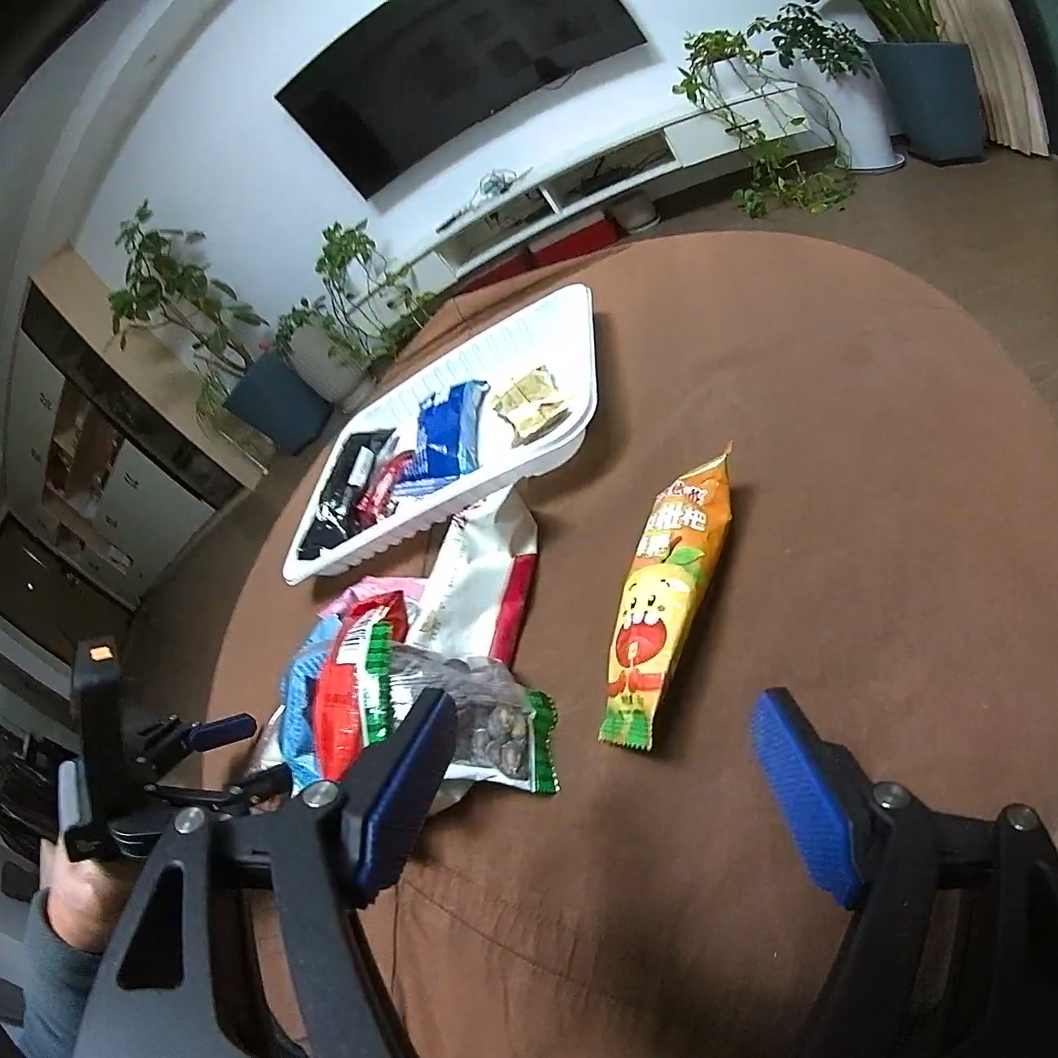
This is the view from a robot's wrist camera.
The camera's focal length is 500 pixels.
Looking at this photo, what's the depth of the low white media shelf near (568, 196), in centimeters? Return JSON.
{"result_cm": 161.4}

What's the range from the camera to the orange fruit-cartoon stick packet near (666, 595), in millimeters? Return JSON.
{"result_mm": 157}

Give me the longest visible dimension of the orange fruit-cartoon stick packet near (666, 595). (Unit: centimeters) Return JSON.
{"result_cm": 10.9}

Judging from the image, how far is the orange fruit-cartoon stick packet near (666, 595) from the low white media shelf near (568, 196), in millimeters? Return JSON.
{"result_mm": 2112}

